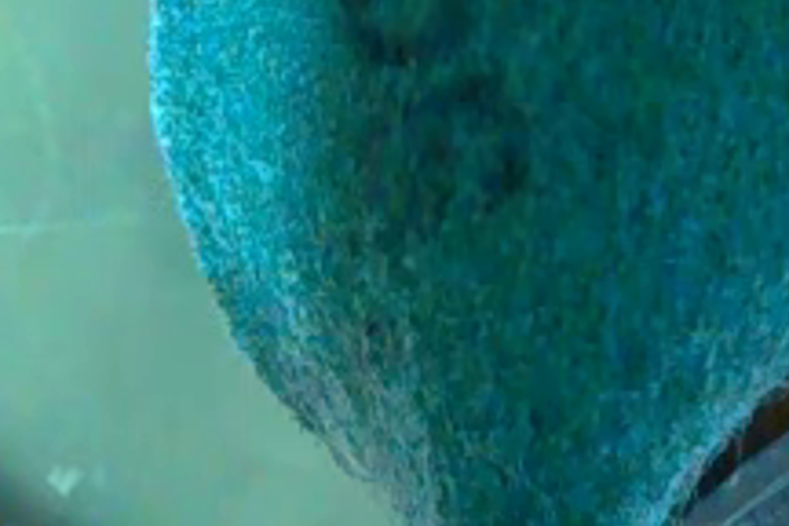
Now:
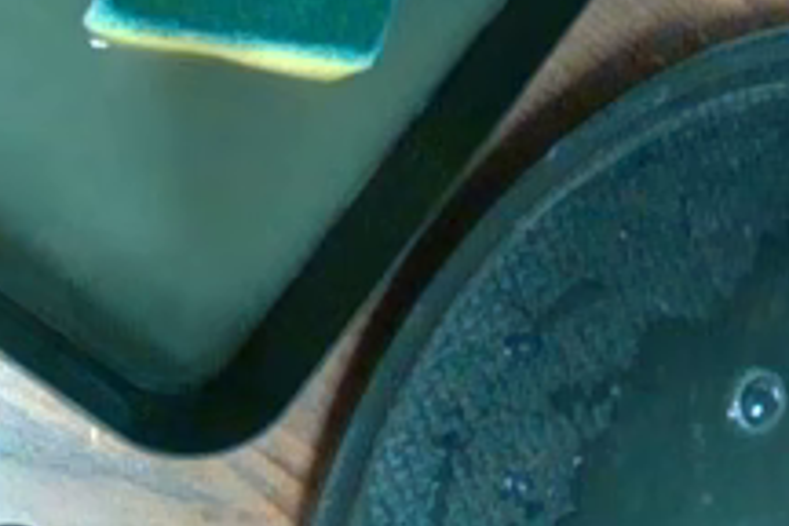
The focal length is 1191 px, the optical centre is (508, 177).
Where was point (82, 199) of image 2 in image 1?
[178, 514]
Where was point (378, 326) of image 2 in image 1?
out of view
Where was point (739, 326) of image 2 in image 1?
out of view
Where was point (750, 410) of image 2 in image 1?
out of view
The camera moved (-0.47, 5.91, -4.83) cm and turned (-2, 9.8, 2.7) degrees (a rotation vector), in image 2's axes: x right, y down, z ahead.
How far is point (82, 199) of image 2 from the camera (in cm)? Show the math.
Same point in image 1: (178, 514)
Lens distortion: small
With the camera's turn undone = (178, 514) rotated by (2, -9.8, -2.7) degrees = (-33, 510)
Shift in y = 510 - 199 = 311 px
Pixels from centre = 510 - 177 = 333 px
Depth = (focal length * move down - pixels from centre * move ahead) / shift = (1191 * 5.91 - 333 * (-4.83)) / 311 = (7038.81 - (-1608.39)) / 311 = 8647.2 / 311 = 27.8 cm
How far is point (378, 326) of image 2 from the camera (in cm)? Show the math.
Same point in image 1: out of view, so can't triangulate
Estimated depth ≈ 30.6 cm
